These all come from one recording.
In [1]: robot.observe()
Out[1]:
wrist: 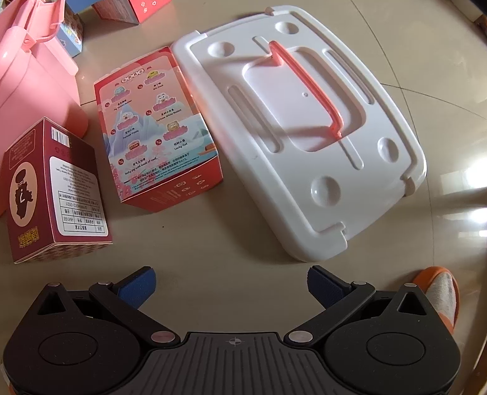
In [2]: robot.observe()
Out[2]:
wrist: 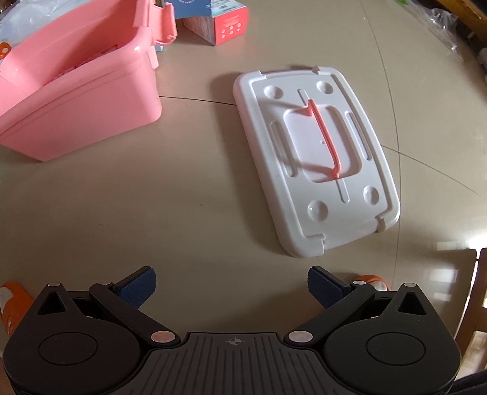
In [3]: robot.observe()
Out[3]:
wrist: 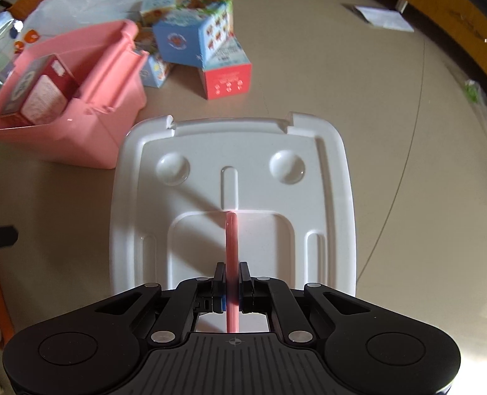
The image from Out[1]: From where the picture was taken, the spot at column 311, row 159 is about 20 cm away.
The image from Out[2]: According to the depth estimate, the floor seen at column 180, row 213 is 29 cm from the camera.
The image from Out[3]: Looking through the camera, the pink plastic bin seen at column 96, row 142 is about 24 cm away.
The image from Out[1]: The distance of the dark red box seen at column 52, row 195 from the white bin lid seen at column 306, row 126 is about 22 cm.
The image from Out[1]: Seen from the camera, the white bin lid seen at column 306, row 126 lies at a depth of 20 cm.
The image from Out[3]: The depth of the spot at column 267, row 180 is 15 cm.
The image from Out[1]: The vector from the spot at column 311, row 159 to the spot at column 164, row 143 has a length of 12 cm.
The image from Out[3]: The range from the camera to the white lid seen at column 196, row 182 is 15 cm.
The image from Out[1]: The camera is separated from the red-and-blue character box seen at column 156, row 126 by 14 cm.
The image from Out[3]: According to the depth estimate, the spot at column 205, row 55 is 28 cm from the camera.
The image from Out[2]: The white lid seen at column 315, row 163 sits 30 cm from the camera.
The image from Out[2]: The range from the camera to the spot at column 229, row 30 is 34 cm.
